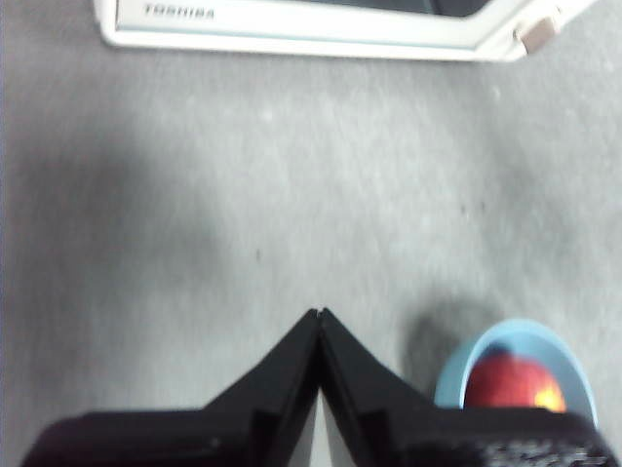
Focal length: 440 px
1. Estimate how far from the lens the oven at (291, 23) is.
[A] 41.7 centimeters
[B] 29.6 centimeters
B
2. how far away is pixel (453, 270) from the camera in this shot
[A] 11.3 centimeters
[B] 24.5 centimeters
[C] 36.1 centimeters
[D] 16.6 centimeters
C
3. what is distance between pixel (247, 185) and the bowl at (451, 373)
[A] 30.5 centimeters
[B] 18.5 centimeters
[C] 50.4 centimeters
B
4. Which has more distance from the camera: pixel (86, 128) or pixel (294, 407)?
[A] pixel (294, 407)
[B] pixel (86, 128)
B
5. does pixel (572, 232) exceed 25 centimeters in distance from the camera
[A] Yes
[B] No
A
